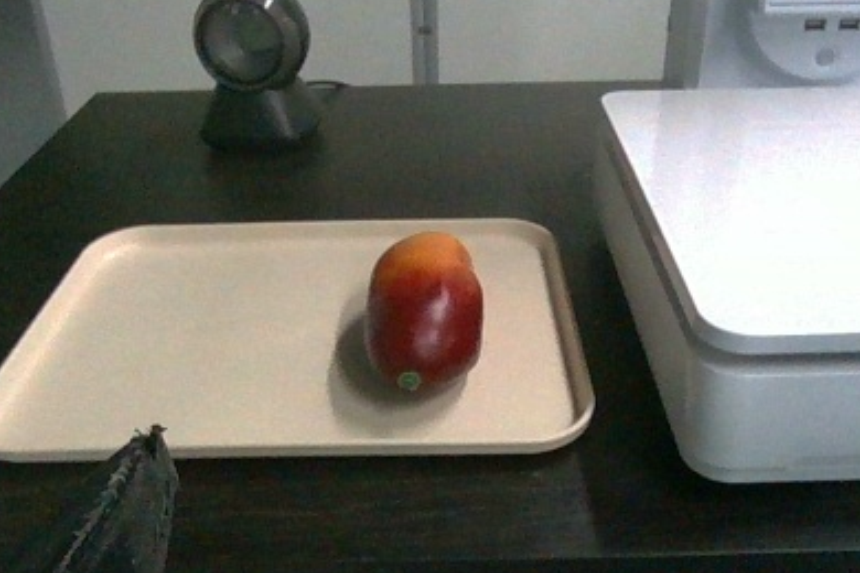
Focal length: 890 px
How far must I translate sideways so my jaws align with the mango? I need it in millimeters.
Left by 21 millimetres
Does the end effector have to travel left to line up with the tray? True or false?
True
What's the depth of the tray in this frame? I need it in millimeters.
Around 494 millimetres
